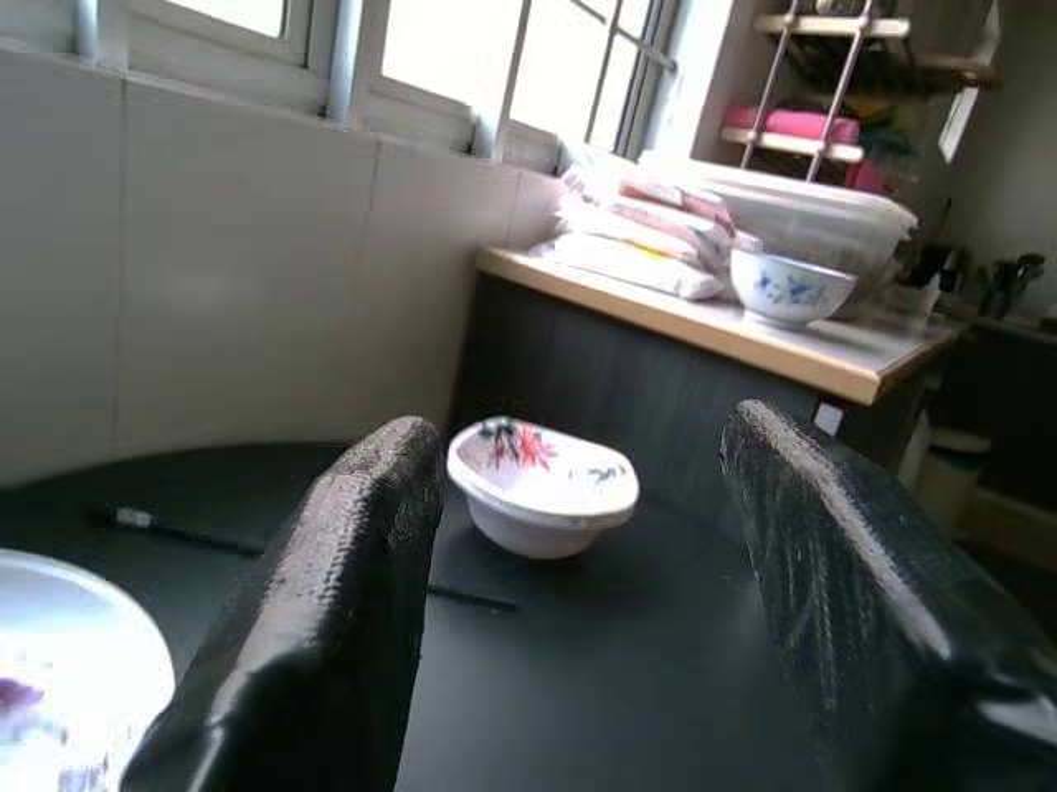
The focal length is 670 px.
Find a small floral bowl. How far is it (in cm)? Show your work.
Pixel: (786, 292)
Opposite edges: (732, 280), (842, 304)
Span in pixels = √((842 - 732)² + (304 - 280)²) = 113 px
Actual span ≈ 10.1 cm
Distance from the camera = focal length × actual span / span in pixels = 670 × 10.1 / 113 = 59.9 cm
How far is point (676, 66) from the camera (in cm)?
103.6
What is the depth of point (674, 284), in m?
0.68
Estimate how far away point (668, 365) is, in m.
0.62
